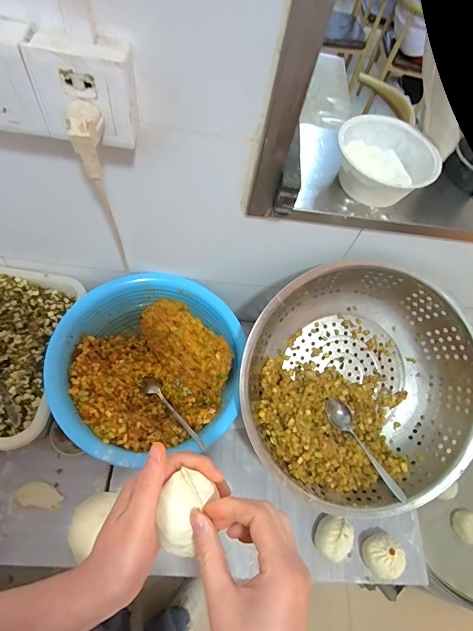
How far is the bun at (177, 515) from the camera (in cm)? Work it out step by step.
Edge pixels: (198, 471), (166, 551)
True size ≈ 7.1 cm
Size in the image = √((198 - 166)² + (551 - 471)²) = 86 px
Focal length ≈ 350 px
Distance from the camera = focal length · true size / size in the image = 350 · 7.1 / 86 = 28.9 cm
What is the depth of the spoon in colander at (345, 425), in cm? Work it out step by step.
Edge pixels: (332, 398), (400, 502)
True size ≈ 21.7 cm
Size in the image = √((400 - 332)² + (502 - 398)²) = 124 px
Distance from the camera = focal length · true size / size in the image = 350 · 21.7 / 124 = 61.2 cm
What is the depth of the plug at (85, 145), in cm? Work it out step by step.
Edge pixels: (89, 101), (89, 178)
True size ≈ 7.7 cm
Size in the image = 178 - 101 = 77 px
Distance from the camera = focal length · true size / size in the image = 350 · 7.7 / 77 = 35.0 cm
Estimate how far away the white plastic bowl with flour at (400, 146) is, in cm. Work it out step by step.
Edge pixels: (341, 160), (442, 160)
True size ≈ 14.8 cm
Size in the image = 442 - 341 = 101 px
Distance from the camera = focal length · true size / size in the image = 350 · 14.8 / 101 = 51.3 cm
